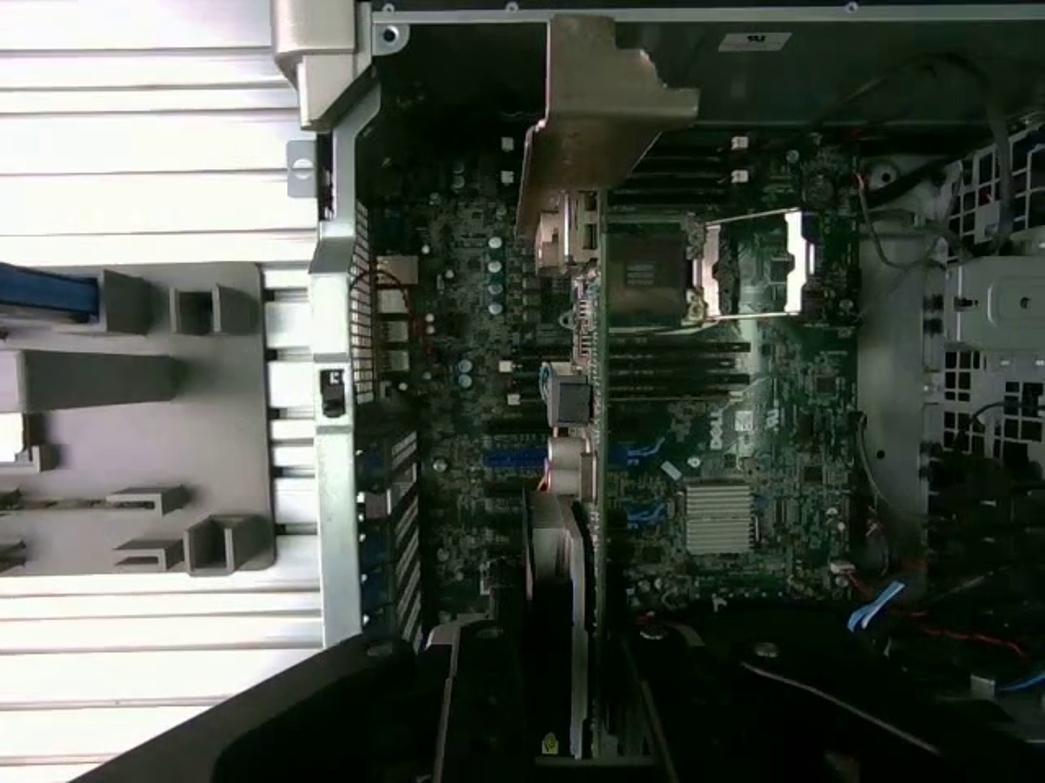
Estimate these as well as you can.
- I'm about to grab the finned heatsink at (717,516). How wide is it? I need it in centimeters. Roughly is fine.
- 4 cm.
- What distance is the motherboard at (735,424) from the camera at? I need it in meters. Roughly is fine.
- 0.42 m.
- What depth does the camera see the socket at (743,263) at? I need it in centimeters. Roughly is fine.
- 41 cm.
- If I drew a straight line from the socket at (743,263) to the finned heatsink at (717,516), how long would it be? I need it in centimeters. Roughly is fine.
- 16 cm.
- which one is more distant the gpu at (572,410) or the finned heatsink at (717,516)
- The finned heatsink.
